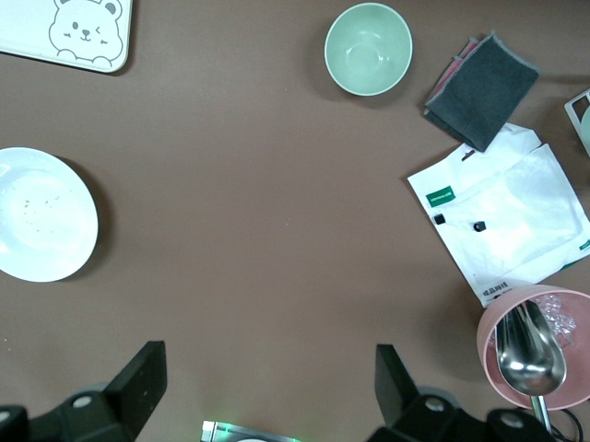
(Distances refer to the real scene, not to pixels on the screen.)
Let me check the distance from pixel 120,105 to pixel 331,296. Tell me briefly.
Just about 46.8 centimetres.

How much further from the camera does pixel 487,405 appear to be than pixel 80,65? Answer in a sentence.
It's 9.6 centimetres farther away.

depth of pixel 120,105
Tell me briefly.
Maybe 56.5 centimetres.

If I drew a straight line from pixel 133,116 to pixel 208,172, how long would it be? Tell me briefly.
14.9 centimetres

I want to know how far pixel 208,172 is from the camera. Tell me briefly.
About 58.2 centimetres.

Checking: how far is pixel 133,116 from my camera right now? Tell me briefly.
Estimated at 56.8 centimetres.

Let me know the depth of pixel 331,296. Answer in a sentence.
The camera is 61.6 centimetres from pixel 331,296.

